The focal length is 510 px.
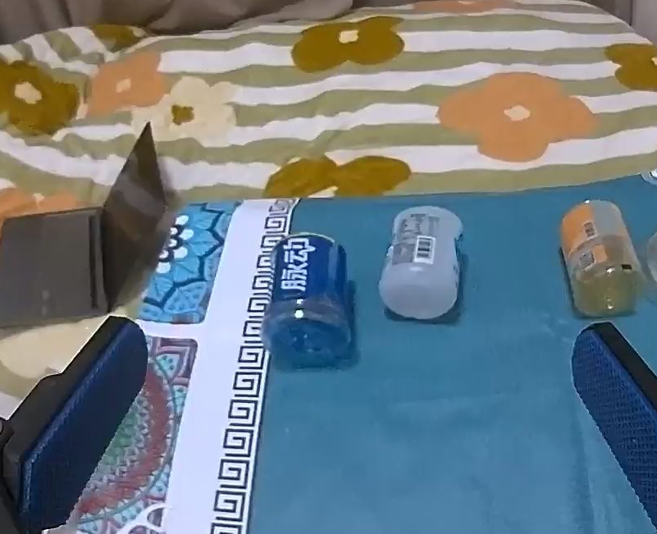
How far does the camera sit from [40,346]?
66.0 cm

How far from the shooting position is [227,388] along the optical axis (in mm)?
386

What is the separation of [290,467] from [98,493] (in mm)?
146

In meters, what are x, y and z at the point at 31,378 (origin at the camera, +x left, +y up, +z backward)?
(0.437, -0.183, -0.648)

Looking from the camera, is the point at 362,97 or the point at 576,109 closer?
the point at 576,109

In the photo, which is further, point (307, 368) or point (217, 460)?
point (307, 368)

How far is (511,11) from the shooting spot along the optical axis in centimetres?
112.6

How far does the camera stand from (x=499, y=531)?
0.927 feet

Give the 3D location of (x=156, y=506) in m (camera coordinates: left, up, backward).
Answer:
(0.124, -0.177, -0.323)

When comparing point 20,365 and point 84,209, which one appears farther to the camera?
point 84,209

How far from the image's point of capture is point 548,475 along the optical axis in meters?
0.300

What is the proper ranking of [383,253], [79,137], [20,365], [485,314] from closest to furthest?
[485,314]
[383,253]
[20,365]
[79,137]

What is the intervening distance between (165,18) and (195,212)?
1219mm

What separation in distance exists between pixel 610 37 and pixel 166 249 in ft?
3.754

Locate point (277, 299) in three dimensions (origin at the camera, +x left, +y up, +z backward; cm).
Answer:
(3.6, -2.4, -36.3)

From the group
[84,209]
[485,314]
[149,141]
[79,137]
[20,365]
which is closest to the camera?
[485,314]

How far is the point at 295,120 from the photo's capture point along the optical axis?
956 millimetres

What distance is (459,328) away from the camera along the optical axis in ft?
1.283

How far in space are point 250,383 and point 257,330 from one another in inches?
1.94

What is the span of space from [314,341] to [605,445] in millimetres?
224

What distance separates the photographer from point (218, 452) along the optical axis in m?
0.350

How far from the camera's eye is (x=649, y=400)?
0.079m

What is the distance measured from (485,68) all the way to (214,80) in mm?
611
